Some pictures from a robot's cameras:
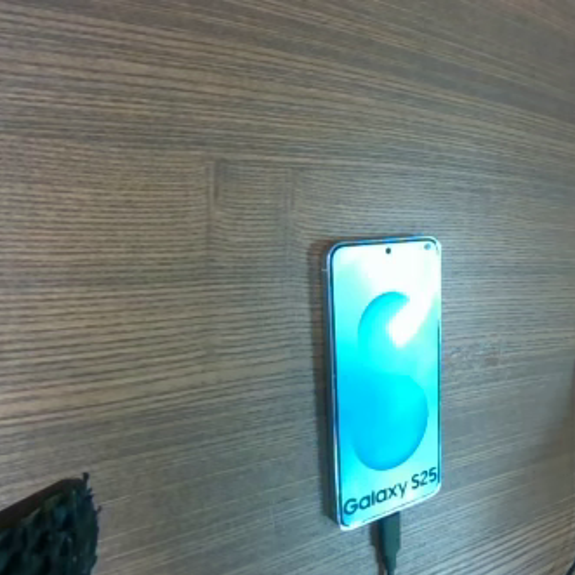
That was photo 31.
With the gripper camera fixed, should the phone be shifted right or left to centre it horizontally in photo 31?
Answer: Left
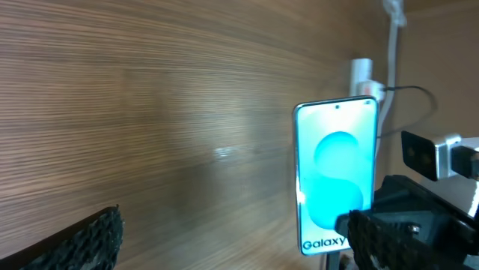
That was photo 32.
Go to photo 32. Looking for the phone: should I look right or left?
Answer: Right
